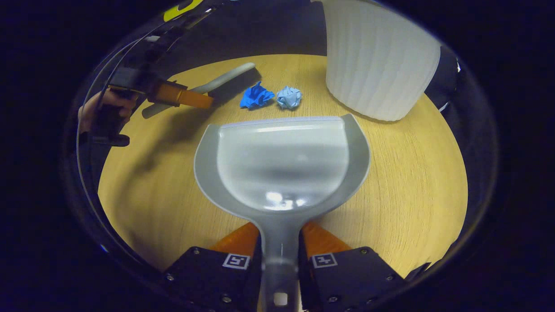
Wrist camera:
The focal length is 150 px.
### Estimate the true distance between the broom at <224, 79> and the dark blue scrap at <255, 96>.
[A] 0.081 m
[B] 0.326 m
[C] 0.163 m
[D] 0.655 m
[A]

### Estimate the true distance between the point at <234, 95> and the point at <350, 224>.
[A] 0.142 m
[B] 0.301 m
[B]

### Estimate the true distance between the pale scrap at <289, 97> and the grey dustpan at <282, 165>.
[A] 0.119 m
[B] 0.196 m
[A]

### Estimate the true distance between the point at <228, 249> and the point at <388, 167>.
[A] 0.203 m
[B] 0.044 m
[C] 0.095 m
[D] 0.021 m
[A]

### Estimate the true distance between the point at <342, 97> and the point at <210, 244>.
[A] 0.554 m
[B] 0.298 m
[B]

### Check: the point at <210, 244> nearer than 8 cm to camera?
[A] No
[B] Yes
[A]

